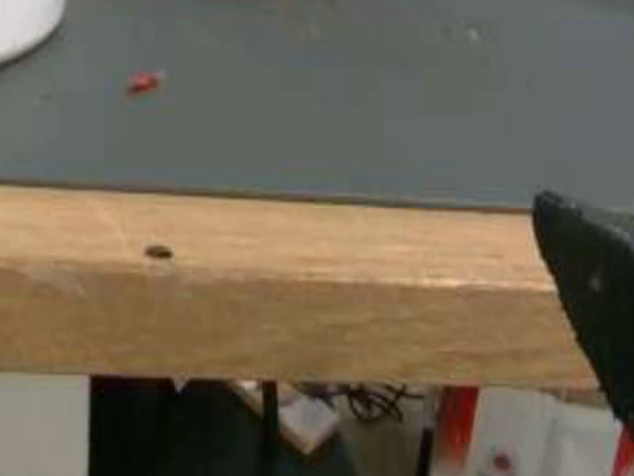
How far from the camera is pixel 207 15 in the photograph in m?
0.31

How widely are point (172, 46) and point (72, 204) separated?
4.58 inches

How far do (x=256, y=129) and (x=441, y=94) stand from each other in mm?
85

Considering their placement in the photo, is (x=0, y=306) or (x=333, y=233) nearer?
(x=0, y=306)

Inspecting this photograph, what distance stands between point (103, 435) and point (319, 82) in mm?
1007

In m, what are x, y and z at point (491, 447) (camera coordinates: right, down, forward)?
(0.239, 0.222, 1.096)

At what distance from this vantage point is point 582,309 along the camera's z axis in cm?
11.6

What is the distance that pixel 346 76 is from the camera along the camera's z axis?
271mm

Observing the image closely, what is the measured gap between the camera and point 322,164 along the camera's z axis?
0.669ft

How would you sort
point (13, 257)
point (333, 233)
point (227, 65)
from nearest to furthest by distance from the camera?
point (13, 257)
point (333, 233)
point (227, 65)

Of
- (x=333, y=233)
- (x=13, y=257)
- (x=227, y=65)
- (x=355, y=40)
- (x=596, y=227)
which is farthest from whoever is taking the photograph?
(x=355, y=40)

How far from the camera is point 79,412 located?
949mm

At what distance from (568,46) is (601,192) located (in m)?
0.16

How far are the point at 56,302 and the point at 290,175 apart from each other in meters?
0.07

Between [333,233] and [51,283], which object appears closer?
[51,283]

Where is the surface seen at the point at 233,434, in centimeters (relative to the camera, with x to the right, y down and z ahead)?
(-14.7, 25.2, 123.4)

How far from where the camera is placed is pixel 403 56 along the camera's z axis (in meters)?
0.30

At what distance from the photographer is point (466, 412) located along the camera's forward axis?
3.595ft

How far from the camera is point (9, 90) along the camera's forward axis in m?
0.21

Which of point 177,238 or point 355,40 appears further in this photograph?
point 355,40

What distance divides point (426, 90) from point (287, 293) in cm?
13.1

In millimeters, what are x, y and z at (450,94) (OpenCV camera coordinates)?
(47, -40, 273)

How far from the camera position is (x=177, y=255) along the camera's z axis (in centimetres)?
15.5
